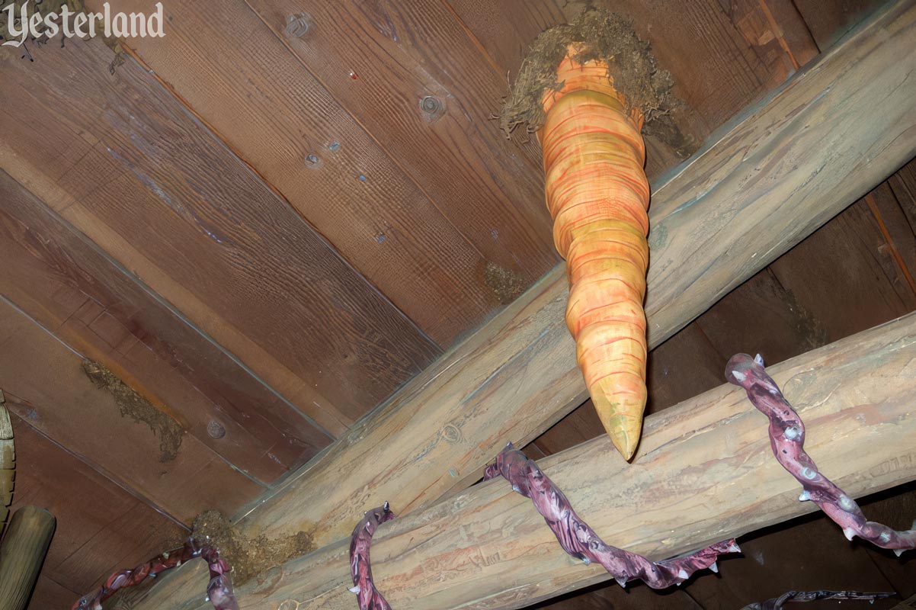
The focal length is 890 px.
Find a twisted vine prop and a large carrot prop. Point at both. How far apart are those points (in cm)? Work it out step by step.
Twisted vine prop: at (588, 537), depth ≈ 192.2 cm
Large carrot prop: at (597, 213), depth ≈ 194.0 cm
Gap in the image plane ≈ 70.8 cm
Depth gap = 194.0 − 192.2 = 1.8 cm
Distance = √(gap in the image plane² + depth gap²) = √(70.8² + 1.8²) = 70.8 cm
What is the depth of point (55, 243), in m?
2.42
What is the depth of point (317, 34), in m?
2.28
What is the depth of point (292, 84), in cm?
233.0
